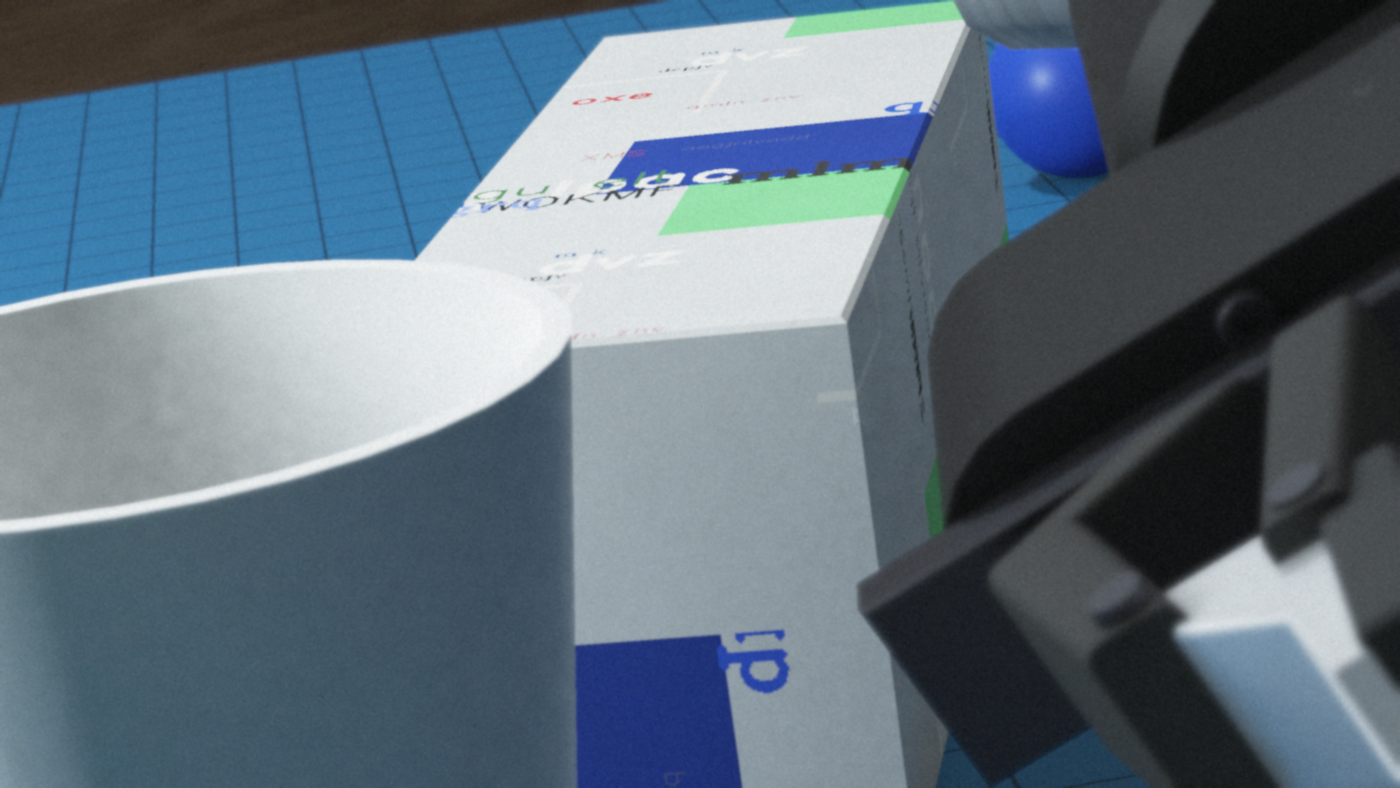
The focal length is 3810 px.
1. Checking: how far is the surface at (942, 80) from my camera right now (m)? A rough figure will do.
Roughly 0.60 m.
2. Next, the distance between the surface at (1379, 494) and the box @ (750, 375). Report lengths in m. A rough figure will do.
Roughly 0.22 m.
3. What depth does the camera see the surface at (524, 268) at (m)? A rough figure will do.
Roughly 0.52 m.
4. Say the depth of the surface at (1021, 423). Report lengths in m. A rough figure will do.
Roughly 0.30 m.
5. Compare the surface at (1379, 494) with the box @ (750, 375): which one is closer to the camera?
The surface at (1379, 494).
